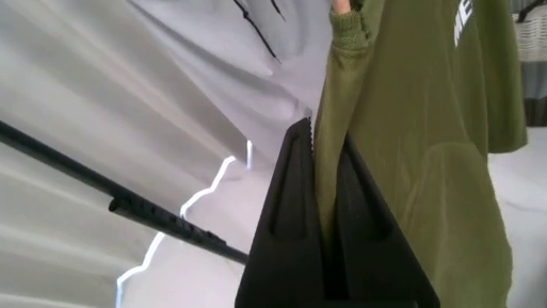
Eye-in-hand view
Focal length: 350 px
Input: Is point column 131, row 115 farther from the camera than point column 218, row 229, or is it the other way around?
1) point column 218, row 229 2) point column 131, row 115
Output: 1) point column 218, row 229
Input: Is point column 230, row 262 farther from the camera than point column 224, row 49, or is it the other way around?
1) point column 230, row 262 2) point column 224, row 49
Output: 1) point column 230, row 262
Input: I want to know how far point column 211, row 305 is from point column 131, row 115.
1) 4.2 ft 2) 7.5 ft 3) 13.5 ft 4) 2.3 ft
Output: 4) 2.3 ft
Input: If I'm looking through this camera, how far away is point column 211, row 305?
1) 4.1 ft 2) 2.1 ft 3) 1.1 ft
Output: 1) 4.1 ft
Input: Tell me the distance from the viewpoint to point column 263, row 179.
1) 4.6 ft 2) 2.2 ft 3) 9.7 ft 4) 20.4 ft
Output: 1) 4.6 ft
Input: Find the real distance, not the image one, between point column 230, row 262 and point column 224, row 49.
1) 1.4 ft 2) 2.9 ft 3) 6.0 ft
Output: 2) 2.9 ft
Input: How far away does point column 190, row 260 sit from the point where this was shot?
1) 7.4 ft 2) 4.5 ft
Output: 2) 4.5 ft
